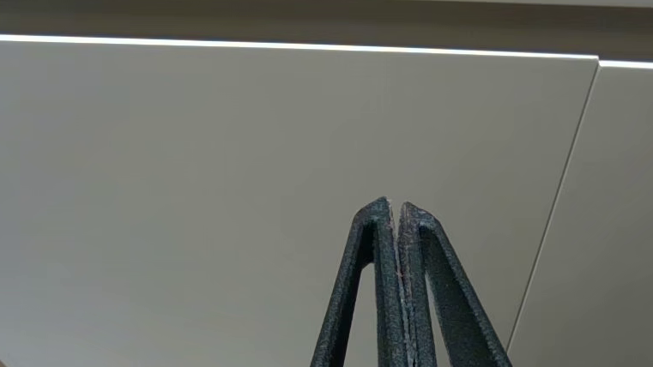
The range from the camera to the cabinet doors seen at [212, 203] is 0.403 meters.
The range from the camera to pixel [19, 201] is 0.445 meters.
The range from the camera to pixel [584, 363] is 0.455 meters.
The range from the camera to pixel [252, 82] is 0.327 meters.
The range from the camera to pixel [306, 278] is 0.443 meters.
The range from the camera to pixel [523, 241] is 0.371 meters.
